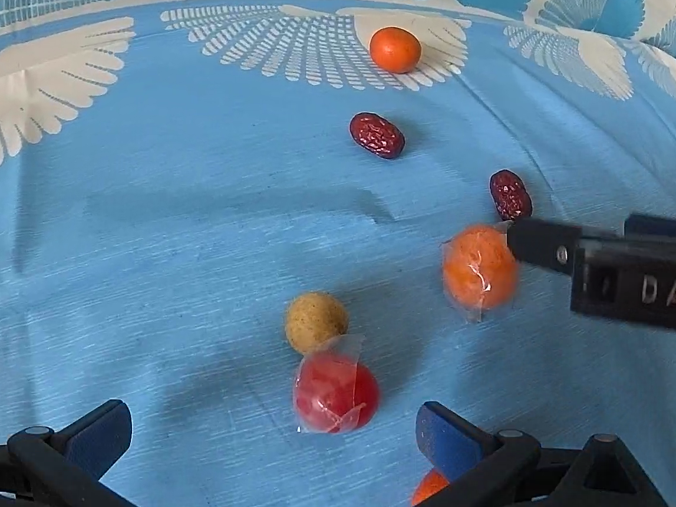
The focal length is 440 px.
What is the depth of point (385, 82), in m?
0.278
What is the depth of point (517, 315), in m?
0.196
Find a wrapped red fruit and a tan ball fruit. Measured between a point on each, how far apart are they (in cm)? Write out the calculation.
Wrapped red fruit: at (335, 393), depth ≈ 14.9 cm
Tan ball fruit: at (316, 321), depth ≈ 16.6 cm
Difference across the image ≈ 2.5 cm
Depth difference = 16.6 - 14.9 = 1.7 cm
Total distance = √(difference across the image² + depth difference²) = √(2.5² + 1.7²) = 3.0 cm
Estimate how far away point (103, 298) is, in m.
0.184
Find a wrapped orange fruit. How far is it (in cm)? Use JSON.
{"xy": [480, 275], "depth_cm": 17.9}
